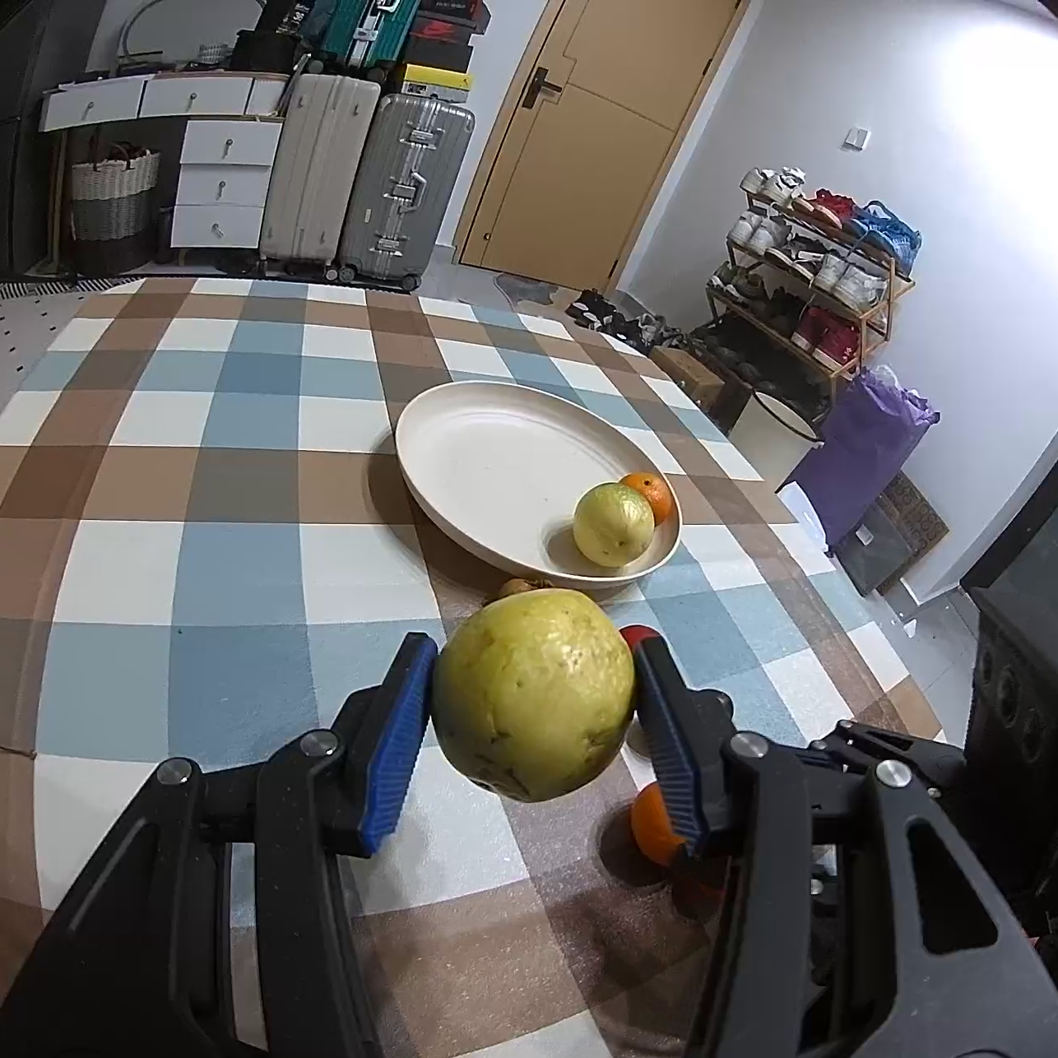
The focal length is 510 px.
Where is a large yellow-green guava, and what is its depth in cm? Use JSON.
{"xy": [536, 696], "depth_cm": 9.9}
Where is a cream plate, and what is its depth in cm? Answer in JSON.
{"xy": [499, 461], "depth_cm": 41.6}
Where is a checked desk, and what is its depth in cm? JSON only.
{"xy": [162, 511], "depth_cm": 25.9}
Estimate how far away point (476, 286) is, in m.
2.287
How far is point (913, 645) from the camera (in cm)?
146.6
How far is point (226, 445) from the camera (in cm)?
32.2
